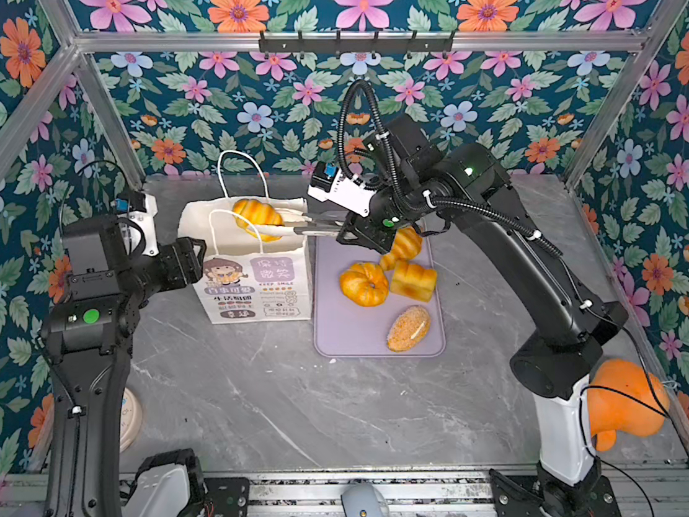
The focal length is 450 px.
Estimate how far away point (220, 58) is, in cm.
99.7
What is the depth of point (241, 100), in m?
1.086
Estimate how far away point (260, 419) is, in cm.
85.0
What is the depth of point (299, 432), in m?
0.833
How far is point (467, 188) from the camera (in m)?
0.481
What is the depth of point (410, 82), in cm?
105.4
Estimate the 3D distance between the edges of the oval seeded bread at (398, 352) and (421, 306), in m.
0.102
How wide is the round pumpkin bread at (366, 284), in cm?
10.7
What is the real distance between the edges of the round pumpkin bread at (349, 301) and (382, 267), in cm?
11.1
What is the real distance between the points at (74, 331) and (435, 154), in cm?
44.5
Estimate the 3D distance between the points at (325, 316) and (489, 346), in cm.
34.4
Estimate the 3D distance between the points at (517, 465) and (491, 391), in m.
0.128
